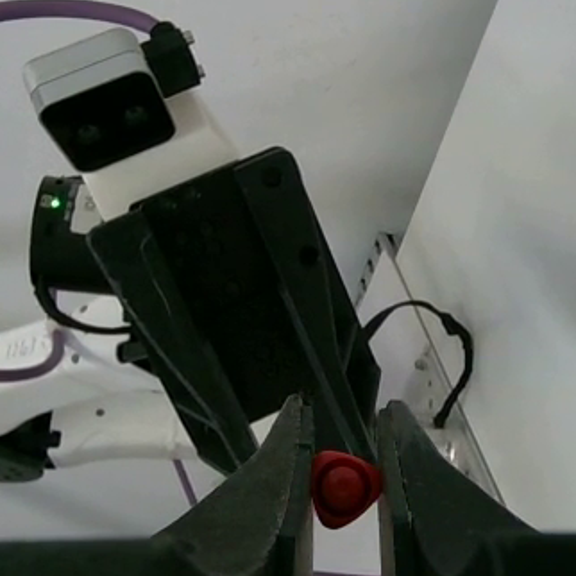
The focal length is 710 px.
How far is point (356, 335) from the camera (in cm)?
29.0
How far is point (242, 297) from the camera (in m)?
0.28
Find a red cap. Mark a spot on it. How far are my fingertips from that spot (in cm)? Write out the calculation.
Where the fingertips would meet: at (350, 410), depth: about 14.9 cm
Red cap: at (344, 482), depth: about 11.8 cm
Forward = object depth - fingertip depth = 11.8 - 14.9 = -3.1 cm
Right of the fingertips: about 0.0 cm
Down from the fingertips: about 0.8 cm
Total distance = sqrt(forward^2 + right^2 + down^2) = sqrt((-3.1)^2 + 0.0^2 + 0.8^2) = 3.2 cm
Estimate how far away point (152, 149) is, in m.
0.28
